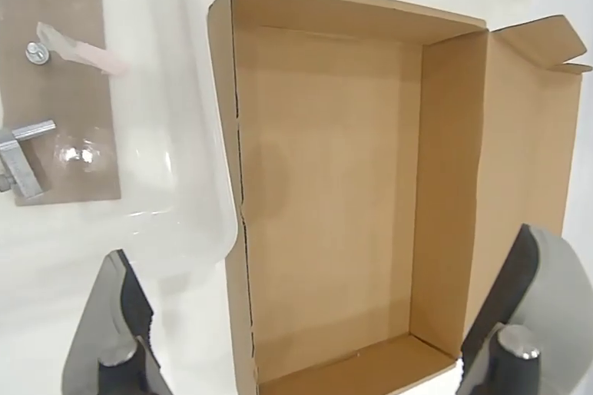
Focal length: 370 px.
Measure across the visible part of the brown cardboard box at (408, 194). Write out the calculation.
Real size ≈ 32.1 cm
Endpoints: (394, 1), (422, 380)
Apparent size = √((422 - 394)² + (380 - 1)²) = 380 px
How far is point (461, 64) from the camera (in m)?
0.319
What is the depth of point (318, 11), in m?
0.244
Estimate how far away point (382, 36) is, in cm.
31.1
